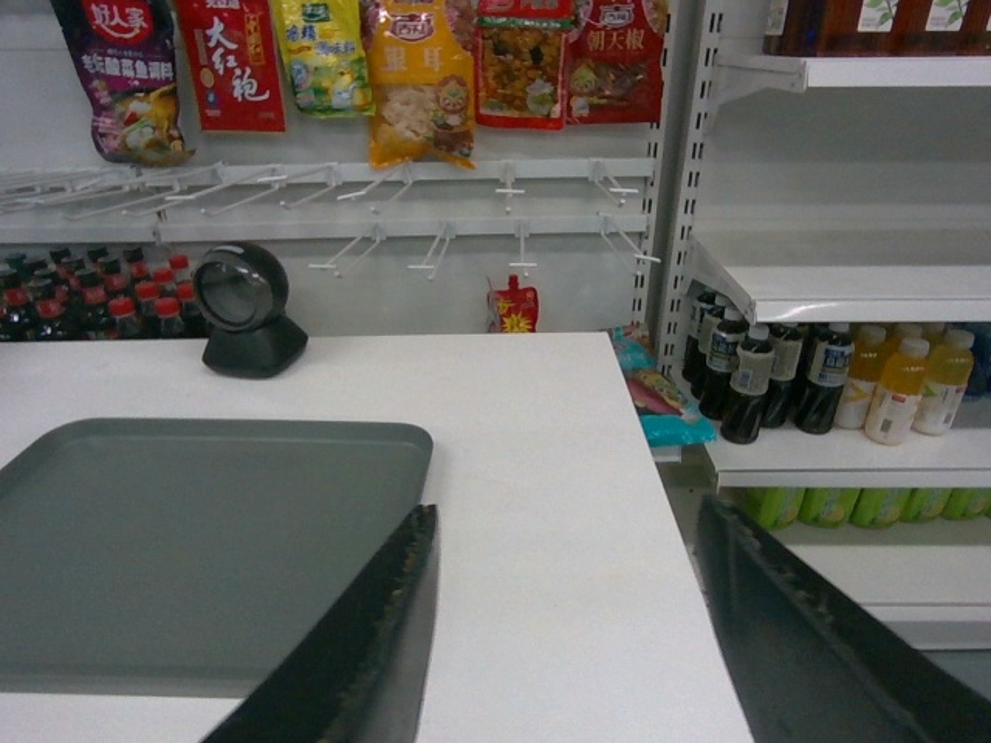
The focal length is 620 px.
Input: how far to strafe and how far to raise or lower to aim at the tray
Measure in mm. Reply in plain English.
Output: Translate 238 mm left and 253 mm down.
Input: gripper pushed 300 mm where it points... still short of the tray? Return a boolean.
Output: false
